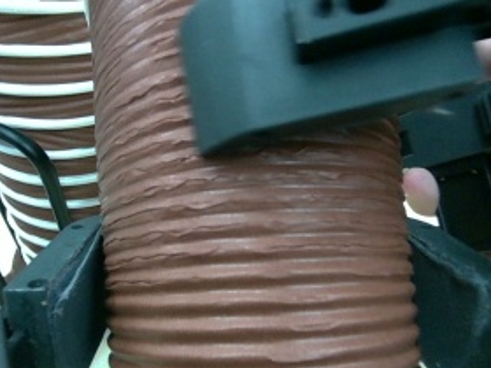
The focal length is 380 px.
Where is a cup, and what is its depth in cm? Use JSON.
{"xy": [256, 290], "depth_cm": 5.9}
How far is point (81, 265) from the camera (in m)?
0.08
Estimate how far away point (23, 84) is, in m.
0.14
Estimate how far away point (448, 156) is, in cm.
12.5
